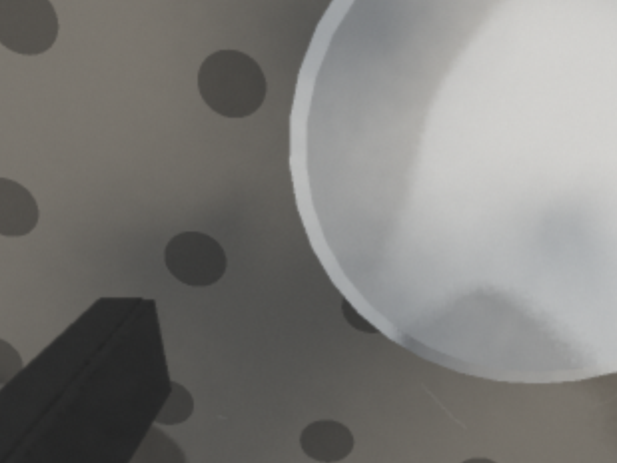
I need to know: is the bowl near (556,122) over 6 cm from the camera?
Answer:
yep
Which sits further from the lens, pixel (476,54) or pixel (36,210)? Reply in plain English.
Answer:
Between pixel (476,54) and pixel (36,210), the one that lies farther from the camera is pixel (36,210).
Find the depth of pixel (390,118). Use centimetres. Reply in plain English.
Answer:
From the viewpoint of this photo, pixel (390,118) is 12.5 cm away.
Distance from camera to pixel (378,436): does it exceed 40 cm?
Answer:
nope
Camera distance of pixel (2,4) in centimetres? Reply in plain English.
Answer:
The distance between the lens and pixel (2,4) is 13.8 cm.
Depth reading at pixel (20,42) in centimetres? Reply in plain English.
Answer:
In camera coordinates, pixel (20,42) has a depth of 14.1 cm.
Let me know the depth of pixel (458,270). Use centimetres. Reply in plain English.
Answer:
In camera coordinates, pixel (458,270) has a depth of 13.3 cm.
